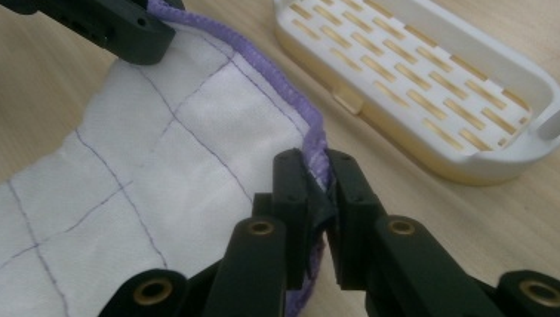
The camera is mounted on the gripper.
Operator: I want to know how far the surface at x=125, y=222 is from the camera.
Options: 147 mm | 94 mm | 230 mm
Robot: 147 mm
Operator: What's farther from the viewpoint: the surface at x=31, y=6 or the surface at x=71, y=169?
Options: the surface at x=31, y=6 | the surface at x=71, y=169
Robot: the surface at x=71, y=169
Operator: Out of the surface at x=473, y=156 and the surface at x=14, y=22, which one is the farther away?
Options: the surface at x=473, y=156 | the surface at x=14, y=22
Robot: the surface at x=14, y=22
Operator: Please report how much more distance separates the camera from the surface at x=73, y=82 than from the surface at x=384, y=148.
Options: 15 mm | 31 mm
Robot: 31 mm
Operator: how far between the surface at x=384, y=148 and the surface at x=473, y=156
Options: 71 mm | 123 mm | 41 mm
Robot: 41 mm
